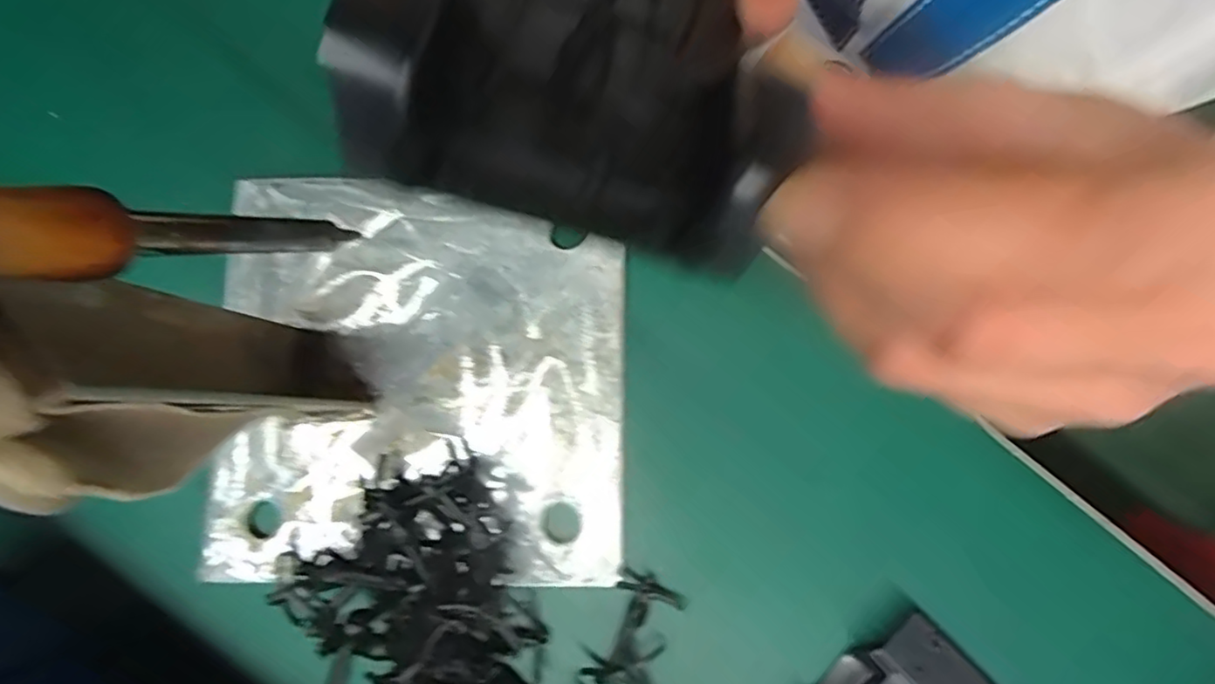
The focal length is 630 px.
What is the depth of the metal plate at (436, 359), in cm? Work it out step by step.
Opposite edges: (212, 459), (624, 459)
Real size ≈ 19.9 cm
Size in the image = 624 - 212 = 412 px
Depth = focal length * real size / size in the image = 630 * 19.9 / 412 = 30.4 cm
